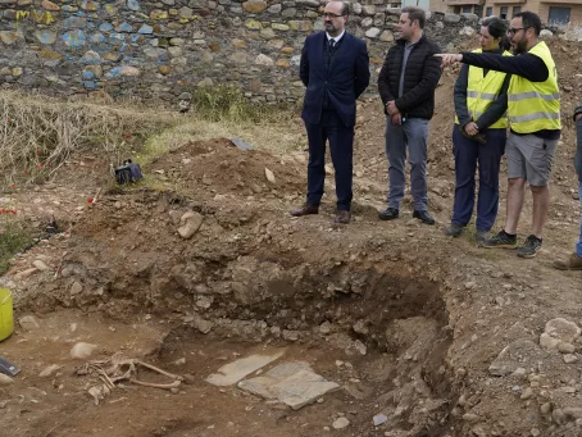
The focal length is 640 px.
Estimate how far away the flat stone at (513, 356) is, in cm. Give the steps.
Edge pixels: (489, 365), (544, 357)
Real size: about 29.4 cm
Size in pixels = sqrt((544 - 489)^2 + (365 - 357)^2) = 56 px
Depth = focal length * real size / size in pixels = 640 * 29.4 / 56 = 336.0 cm
